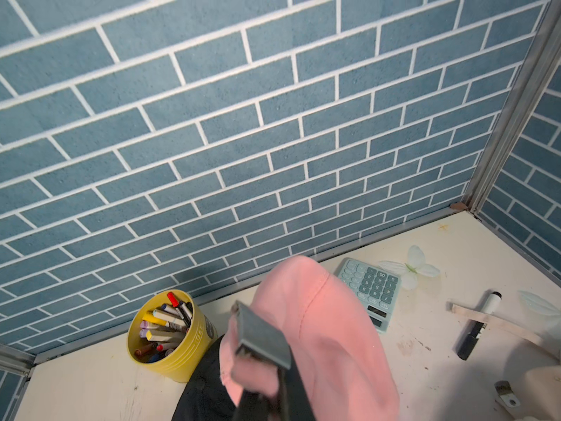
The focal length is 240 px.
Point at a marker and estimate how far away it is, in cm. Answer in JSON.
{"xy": [492, 303], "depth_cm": 45.1}
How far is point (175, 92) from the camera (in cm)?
32.5
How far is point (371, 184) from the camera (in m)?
0.518
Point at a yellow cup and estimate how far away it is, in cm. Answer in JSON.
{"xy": [176, 366], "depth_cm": 38.5}
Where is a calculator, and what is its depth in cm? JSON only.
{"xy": [375, 284], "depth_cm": 51.1}
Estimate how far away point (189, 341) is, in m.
0.382
